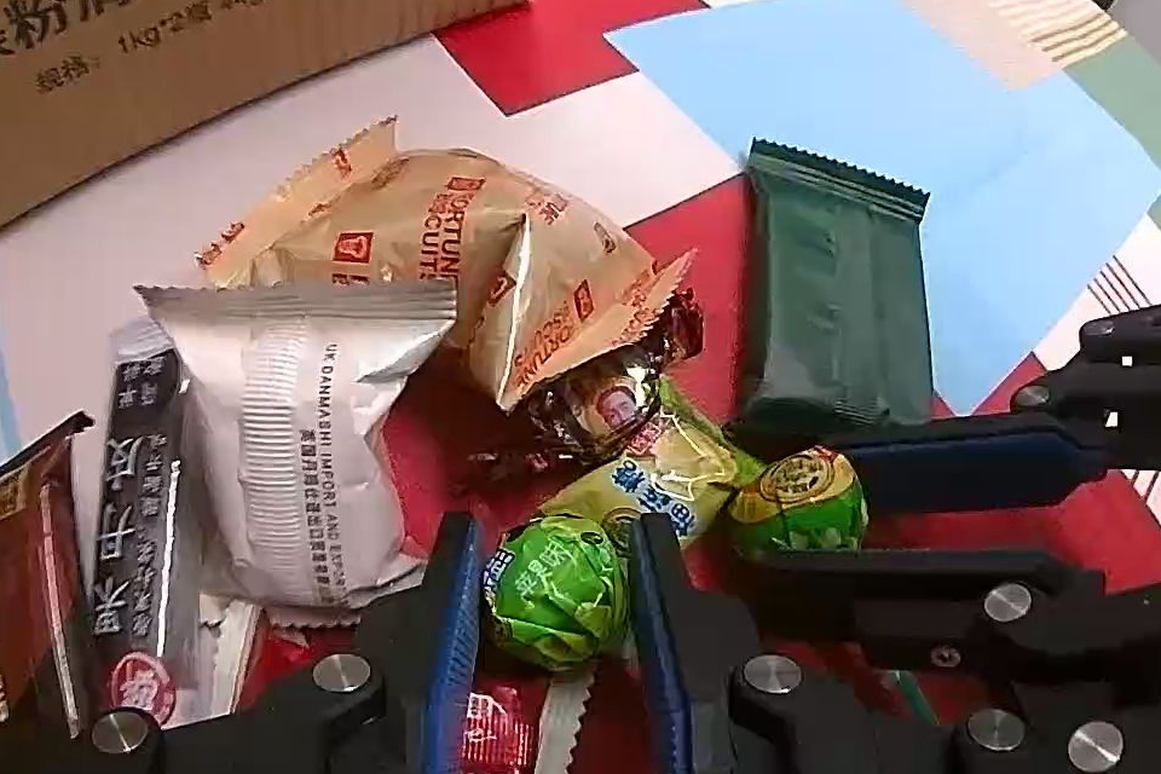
Were both items moved onto the same ray from the camera without changing their distances, which would be the occluded one, the dark snack packet at <836, 296> or the bright green wrapper at <553, 585>?
the dark snack packet
If the image is read out row by row starting from the top, is the bright green wrapper at <553, 585> reached before the dark snack packet at <836, 296>?
no
If the arm drove the camera straight at either of the dark snack packet at <836, 296> or the bright green wrapper at <553, 585> at the same speed, which would leave less time to stop before impact?
the bright green wrapper
Turning the photo upside down by flipping it top to bottom, on which side would the dark snack packet at <836, 296> appear, left or right?
right
If fog creeps into the image from the top edge, which of the dark snack packet at <836, 296> or the bright green wrapper at <553, 585> is swallowed first?
the dark snack packet
